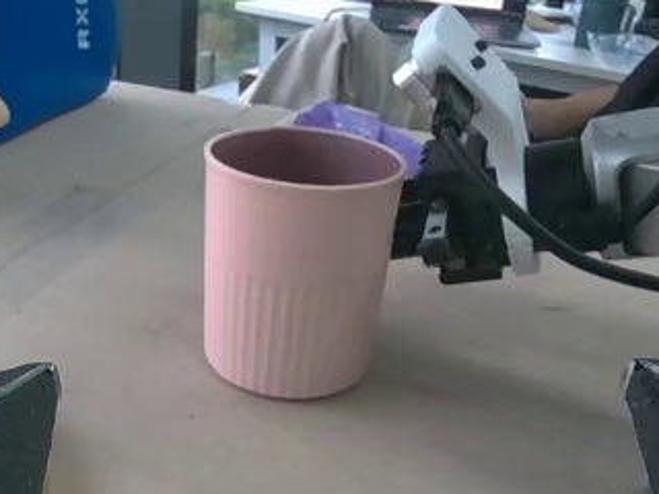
**Question:** Determine whether the spot at pixel x=495, y=75 is located at a distance greater than 200 mm from the camera. Return JSON.
**Answer:** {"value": true}

**Question:** Need the closer of the spot at pixel x=3, y=455 and the spot at pixel x=526, y=490 to the camera. Return JSON.
**Answer:** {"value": "spot at pixel x=3, y=455"}

**Question:** How far apart are the spot at pixel x=336, y=56 and the spot at pixel x=495, y=75 in real space, point to point (mm)? Return JSON.
**Answer:** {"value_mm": 846}

**Question:** Is the spot at pixel x=336, y=56 nearer the camera than the spot at pixel x=79, y=410 is? Return JSON.
**Answer:** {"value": false}

**Question:** What's the spatial distance between the spot at pixel x=79, y=410 and the spot at pixel x=3, y=455 (mm)? Return JSON.
**Answer:** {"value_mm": 228}

**Question:** what is distance of the spot at pixel x=215, y=225 to the camera
Use mm. Return JSON.
**Answer:** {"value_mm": 301}

